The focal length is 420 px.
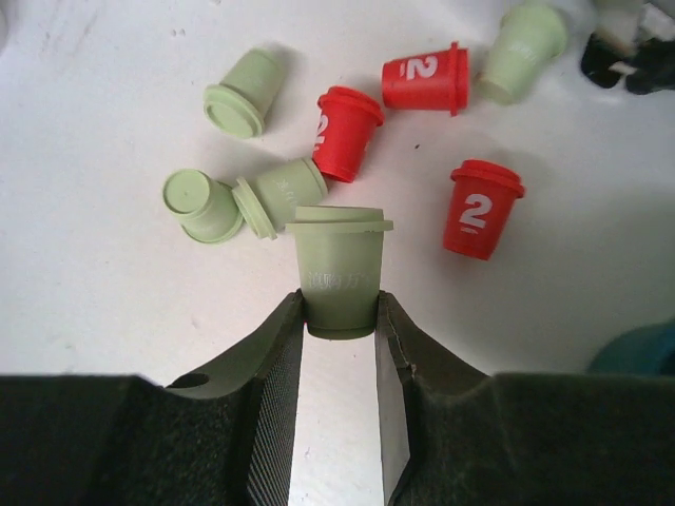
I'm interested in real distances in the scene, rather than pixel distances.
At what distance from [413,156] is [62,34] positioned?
24.6 cm

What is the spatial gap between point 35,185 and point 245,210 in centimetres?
15.1

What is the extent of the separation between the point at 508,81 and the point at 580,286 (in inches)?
4.32

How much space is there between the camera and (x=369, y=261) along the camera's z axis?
5.13 inches

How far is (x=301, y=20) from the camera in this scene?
0.25 m

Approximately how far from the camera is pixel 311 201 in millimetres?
215

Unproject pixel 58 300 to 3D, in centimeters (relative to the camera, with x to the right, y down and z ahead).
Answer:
(-16.4, 2.7, 23.9)

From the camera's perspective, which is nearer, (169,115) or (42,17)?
(169,115)

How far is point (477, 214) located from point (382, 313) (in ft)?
0.32

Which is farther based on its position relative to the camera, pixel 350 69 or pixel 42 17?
pixel 42 17

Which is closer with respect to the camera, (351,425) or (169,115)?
(351,425)

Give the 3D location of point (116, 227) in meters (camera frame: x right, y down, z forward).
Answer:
(-0.132, -0.017, 0.243)

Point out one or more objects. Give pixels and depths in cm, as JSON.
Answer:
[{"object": "pale green capsule", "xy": [338, 269], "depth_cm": 12.8}]

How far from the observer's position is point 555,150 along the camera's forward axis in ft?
0.73

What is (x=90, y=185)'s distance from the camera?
25.0 centimetres

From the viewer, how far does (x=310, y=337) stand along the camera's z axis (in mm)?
219

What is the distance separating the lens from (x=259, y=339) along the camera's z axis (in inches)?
3.91

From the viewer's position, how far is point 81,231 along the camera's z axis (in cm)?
24.5
